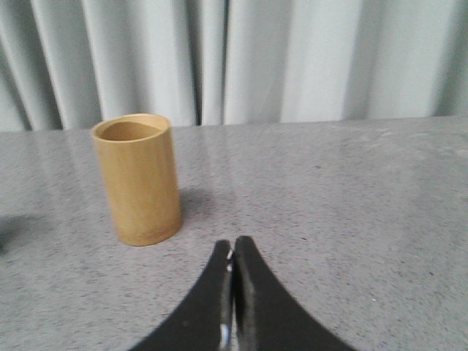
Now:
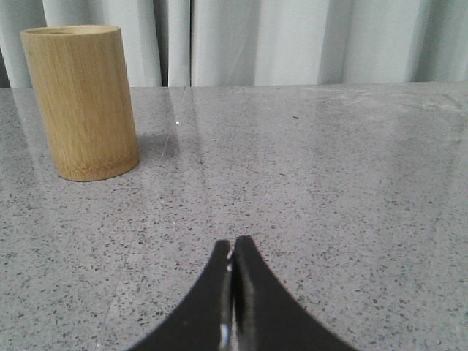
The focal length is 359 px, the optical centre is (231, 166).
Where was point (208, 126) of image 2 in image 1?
[239, 177]
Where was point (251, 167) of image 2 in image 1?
[277, 229]
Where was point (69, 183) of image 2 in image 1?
[127, 248]
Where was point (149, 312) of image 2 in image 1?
out of view
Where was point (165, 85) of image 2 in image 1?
[200, 121]
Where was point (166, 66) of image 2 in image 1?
[200, 107]
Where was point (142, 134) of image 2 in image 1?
[183, 190]
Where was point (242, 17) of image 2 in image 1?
[269, 61]
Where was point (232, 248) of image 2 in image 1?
on the gripper
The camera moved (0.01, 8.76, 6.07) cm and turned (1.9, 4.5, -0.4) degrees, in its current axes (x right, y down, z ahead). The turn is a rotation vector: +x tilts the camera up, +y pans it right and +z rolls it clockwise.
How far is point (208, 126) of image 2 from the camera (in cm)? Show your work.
Same point in image 1: (239, 177)
Lens distortion: small
Without the rotation = (239, 177) rotated by (-1.9, -4.5, 0.4) degrees = (211, 189)
Shift in y = 189 - 126 = 63 px
Pixels from centre = 189 - 166 = 23 px
Depth = (focal length * move down - pixels from centre * move ahead) / shift = (359 * 8.76 - 23 * 6.07) / 63 = (3144.84 - 139.61) / 63 = 3005.23 / 63 = 47.7 cm
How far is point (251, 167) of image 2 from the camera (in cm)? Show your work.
Same point in image 1: (277, 229)
Lens distortion: small
Without the rotation = (277, 229) rotated by (-1.9, -4.5, 0.4) degrees = (248, 241)
Shift in y = 241 - 167 = 74 px
Pixels from centre = 241 - 166 = 75 px
Depth = (focal length * move down - pixels from centre * move ahead) / shift = (359 * 8.76 - 75 * 6.07) / 74 = (3144.84 - 455.25) / 74 = 2689.59 / 74 = 36.3 cm
